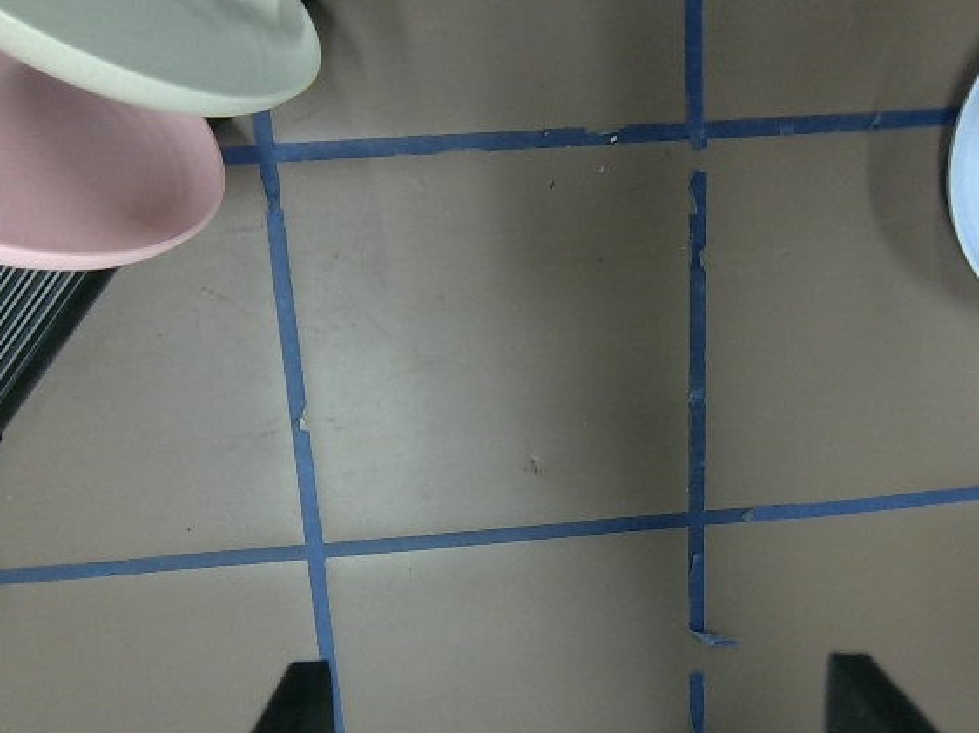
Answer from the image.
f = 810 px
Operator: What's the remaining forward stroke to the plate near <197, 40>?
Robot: about 212 millimetres
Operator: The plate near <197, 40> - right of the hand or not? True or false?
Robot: false
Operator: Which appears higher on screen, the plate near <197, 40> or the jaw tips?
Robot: the plate near <197, 40>
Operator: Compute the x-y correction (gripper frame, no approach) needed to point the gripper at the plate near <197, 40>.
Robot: left by 150 millimetres / up by 186 millimetres
